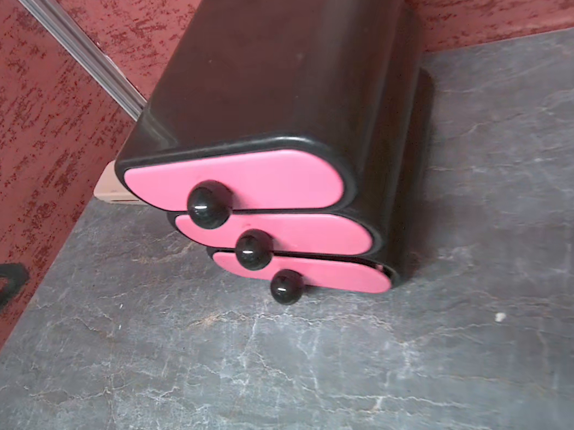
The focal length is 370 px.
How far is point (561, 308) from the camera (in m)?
0.254
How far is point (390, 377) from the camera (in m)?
0.287
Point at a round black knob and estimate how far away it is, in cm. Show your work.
Position in the image: (210, 196)
Edges: (187, 204), (230, 204)
Size in pixels = 230 - 187 = 43 px
Physical size ≈ 2.8 cm
Distance = focal length * physical size / size in pixels = 370 * 2.8 / 43 = 24.1 cm
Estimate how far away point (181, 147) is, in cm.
23.6
